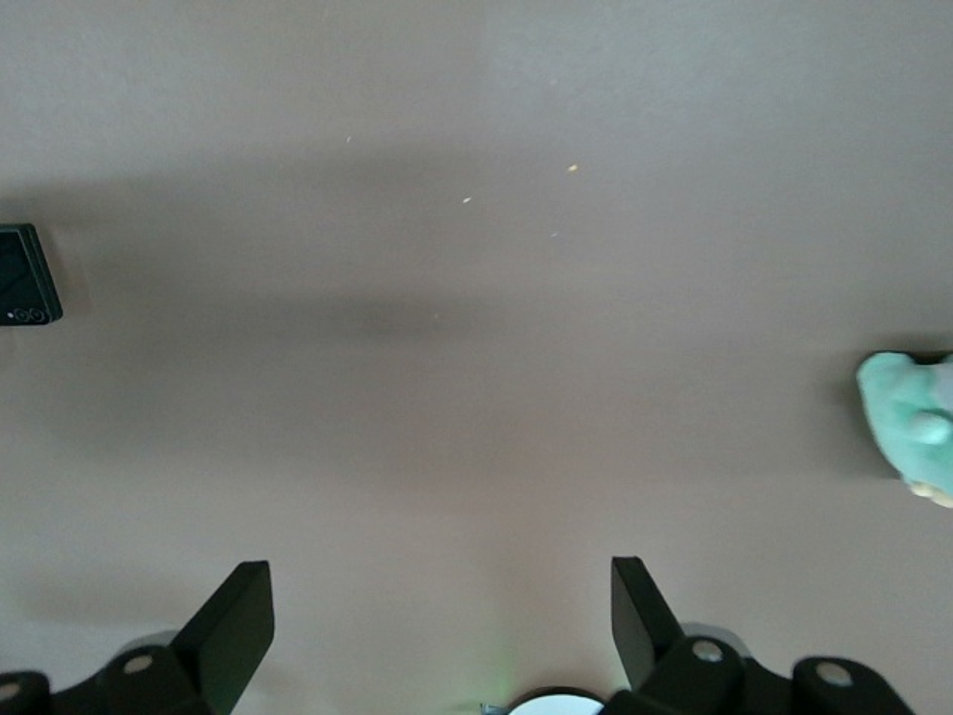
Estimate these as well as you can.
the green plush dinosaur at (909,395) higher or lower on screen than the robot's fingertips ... Higher.
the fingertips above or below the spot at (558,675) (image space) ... Above.
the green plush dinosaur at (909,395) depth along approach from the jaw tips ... 25.5 cm.
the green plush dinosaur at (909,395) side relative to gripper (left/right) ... Right.
